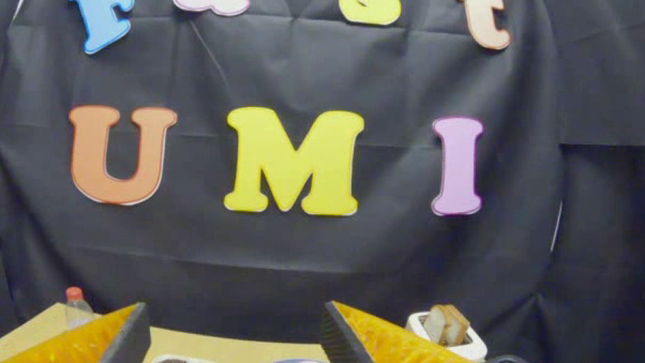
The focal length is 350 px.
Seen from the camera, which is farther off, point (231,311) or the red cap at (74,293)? point (231,311)
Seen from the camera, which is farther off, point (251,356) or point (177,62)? point (177,62)
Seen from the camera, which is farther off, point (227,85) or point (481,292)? point (481,292)
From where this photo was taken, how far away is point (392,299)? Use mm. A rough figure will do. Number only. 950
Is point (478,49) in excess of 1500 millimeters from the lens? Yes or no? no
